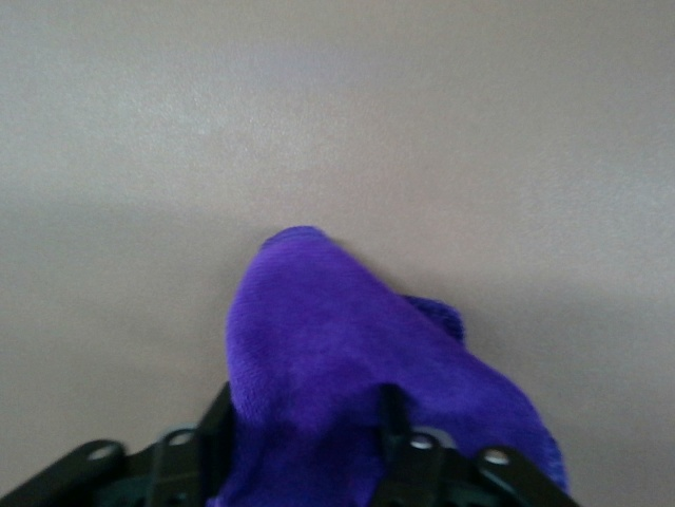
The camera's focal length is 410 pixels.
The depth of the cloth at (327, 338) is 13.6 centimetres.
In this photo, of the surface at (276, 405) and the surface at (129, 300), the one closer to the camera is the surface at (276, 405).
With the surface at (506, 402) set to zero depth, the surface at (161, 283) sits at 3.0 centimetres.
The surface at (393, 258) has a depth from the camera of 15.4 centimetres.
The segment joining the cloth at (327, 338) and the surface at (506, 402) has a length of 6.1 centimetres.
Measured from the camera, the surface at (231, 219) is 15.7 centimetres away.
